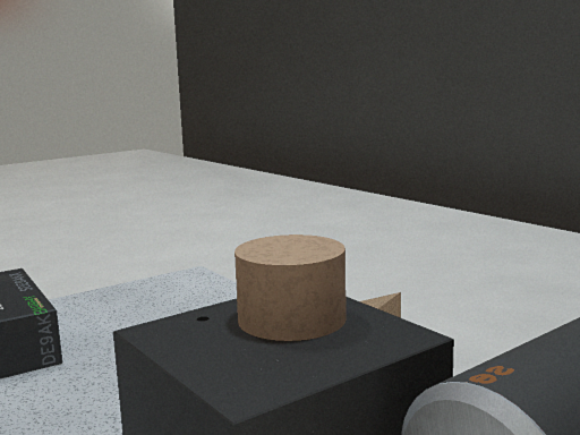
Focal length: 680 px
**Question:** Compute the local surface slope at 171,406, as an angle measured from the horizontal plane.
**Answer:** 90°

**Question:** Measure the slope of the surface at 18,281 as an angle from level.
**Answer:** 0°

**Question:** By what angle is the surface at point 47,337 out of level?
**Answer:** 90°

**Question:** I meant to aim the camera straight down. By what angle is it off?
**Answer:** 77°

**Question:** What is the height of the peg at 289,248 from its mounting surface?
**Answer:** 2.9 centimeters

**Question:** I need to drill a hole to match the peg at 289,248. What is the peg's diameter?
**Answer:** 4.3 centimeters

